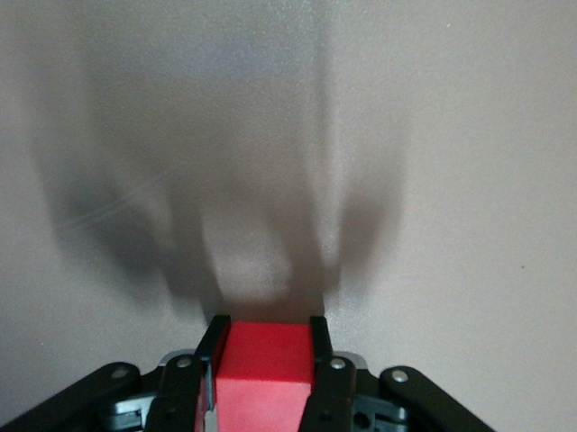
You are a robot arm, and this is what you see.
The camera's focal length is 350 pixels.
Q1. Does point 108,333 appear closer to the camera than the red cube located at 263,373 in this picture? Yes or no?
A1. No.

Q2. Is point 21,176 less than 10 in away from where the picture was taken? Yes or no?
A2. Yes.

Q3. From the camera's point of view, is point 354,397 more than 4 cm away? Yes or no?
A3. Yes.

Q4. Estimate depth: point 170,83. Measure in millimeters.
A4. Close to 125 mm.

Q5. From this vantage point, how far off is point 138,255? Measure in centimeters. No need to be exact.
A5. About 15 cm from the camera.

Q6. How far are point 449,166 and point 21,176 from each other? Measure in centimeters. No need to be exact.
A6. It's about 17 cm.

